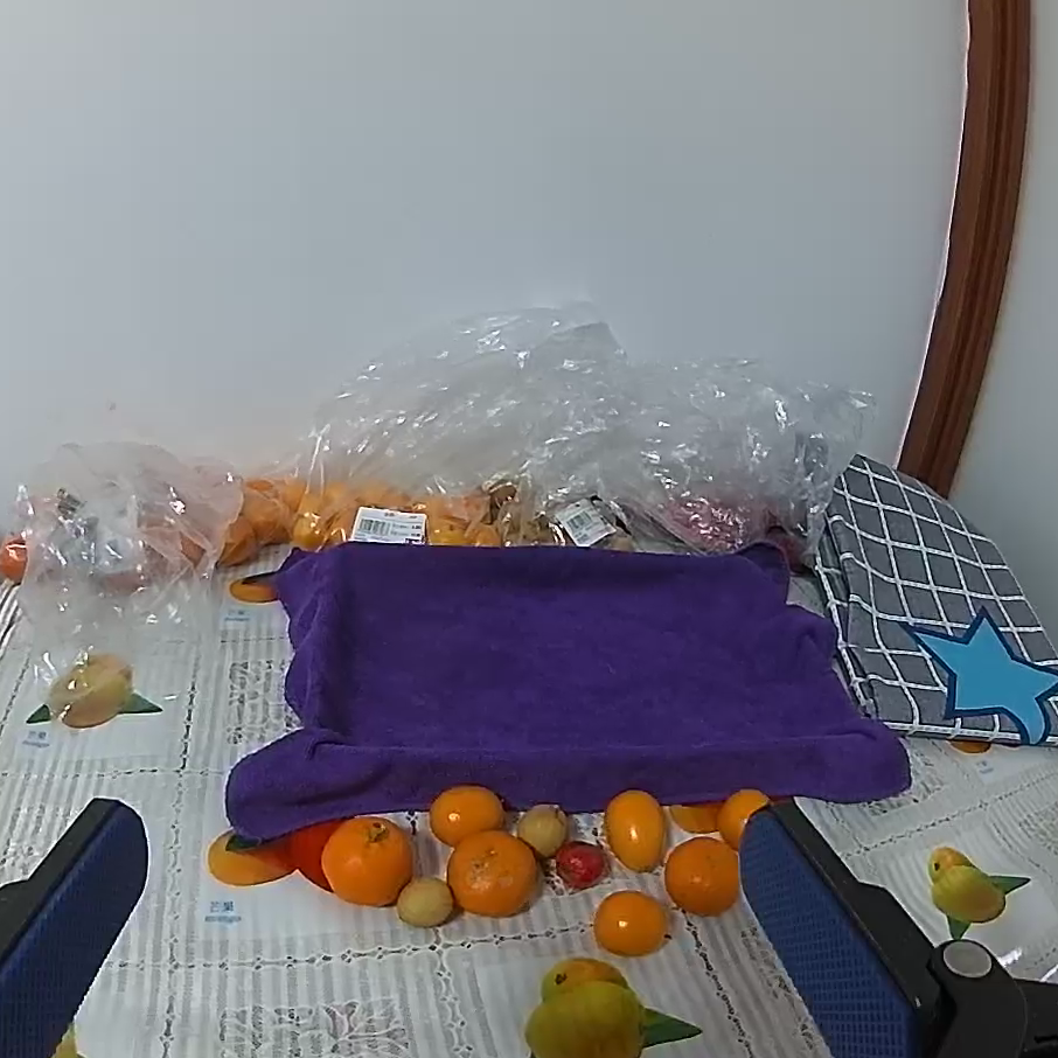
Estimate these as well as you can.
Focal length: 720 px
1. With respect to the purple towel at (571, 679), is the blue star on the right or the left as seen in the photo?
right
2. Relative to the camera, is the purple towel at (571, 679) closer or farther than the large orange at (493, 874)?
farther
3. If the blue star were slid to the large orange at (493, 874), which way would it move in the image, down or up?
down
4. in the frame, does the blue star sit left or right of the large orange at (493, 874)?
right
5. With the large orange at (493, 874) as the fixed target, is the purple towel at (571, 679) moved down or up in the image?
down
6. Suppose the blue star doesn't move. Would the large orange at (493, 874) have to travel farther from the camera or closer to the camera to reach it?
farther
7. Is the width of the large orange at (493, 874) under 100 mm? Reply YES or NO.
YES
